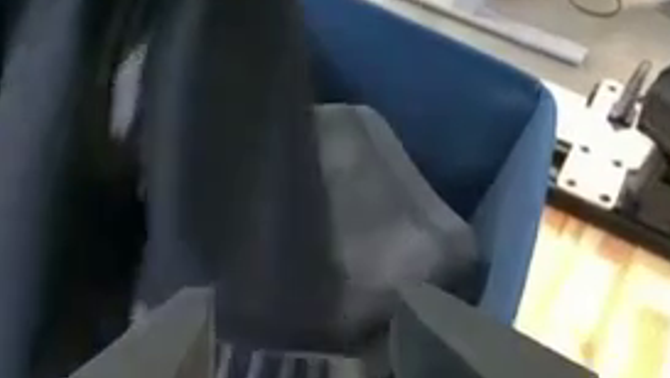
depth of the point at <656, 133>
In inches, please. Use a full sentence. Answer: The camera is separated from the point at <656, 133> by 26.8 in.
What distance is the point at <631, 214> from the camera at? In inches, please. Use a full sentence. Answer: The point at <631, 214> lies at roughly 28.9 in from the camera.
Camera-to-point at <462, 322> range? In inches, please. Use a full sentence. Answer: From where the picture was taken, the point at <462, 322> is about 3.6 in away.
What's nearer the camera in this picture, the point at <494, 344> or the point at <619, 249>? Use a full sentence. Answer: Between the point at <494, 344> and the point at <619, 249>, the one more in the foreground is the point at <494, 344>.
